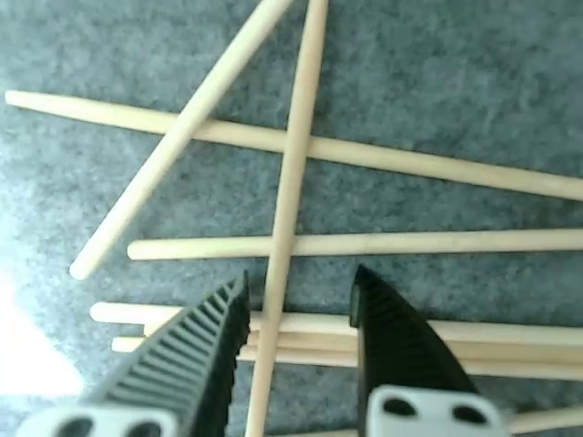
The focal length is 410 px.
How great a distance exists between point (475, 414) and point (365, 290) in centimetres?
4.5

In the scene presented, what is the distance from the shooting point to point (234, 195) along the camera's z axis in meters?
0.120

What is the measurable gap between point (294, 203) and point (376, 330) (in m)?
0.041

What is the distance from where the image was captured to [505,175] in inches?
4.54

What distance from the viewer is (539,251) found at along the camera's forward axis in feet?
0.407

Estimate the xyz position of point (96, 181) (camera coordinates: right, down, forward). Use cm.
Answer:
(-5.6, -1.1, 11.8)

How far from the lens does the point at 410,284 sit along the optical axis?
12.7 centimetres

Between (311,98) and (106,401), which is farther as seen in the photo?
(311,98)

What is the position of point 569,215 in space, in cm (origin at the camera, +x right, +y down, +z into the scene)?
(8.2, -0.1, 12.1)

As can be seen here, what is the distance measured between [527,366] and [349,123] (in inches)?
3.78

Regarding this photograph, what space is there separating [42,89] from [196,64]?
0.139ft

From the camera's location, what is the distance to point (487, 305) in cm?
12.9

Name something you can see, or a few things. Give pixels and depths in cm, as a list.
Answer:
- chopstick [291, 174]: 11.4 cm

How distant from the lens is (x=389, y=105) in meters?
0.112

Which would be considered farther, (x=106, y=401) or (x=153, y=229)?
(x=153, y=229)

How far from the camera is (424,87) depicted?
11.1 cm

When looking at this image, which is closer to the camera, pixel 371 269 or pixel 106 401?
pixel 106 401

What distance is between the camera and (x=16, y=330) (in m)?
0.132
